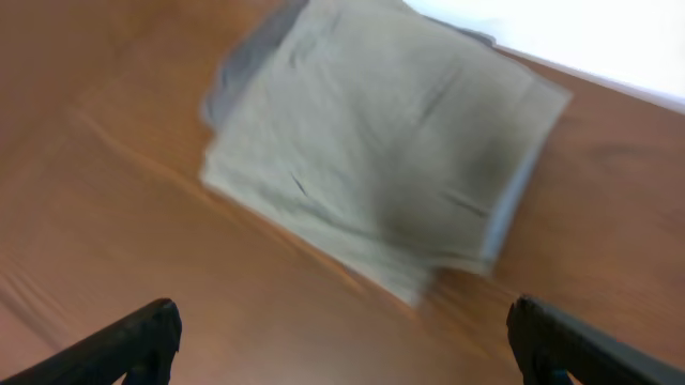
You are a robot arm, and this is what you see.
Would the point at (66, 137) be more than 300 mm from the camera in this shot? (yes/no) Yes
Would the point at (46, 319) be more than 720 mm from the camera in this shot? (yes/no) No
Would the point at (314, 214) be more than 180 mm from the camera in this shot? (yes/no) Yes
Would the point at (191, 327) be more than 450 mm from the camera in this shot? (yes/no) No
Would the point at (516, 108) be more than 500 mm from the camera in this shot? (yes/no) No
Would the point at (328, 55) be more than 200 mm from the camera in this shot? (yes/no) Yes
